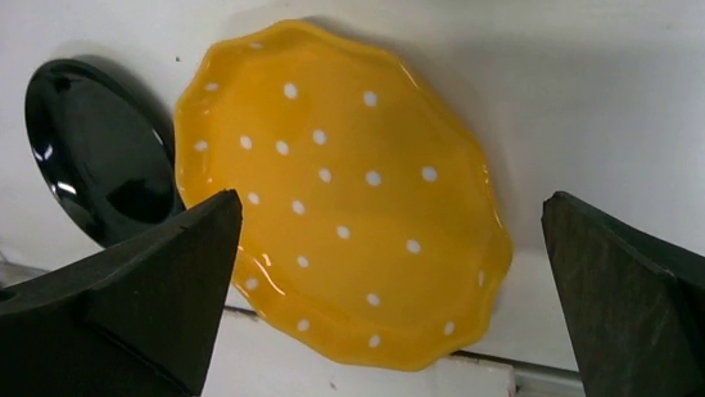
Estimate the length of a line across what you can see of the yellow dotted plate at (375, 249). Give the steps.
True size ≈ 18.2 cm
Edges: (248, 36), (442, 354)
Apparent size = √((442 − 248)² + (354 − 36)²) = 373 px
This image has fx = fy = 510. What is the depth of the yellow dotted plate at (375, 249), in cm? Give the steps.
Depth = focal length × true size / apparent size = 510 × 18.2 / 373 = 24.9 cm
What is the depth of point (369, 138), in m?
0.24
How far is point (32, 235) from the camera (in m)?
0.46
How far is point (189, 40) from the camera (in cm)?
27.9
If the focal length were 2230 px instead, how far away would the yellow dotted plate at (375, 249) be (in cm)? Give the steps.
Depth = focal length × true size / apparent size = 2230 × 18.2 / 373 = 108.8 cm
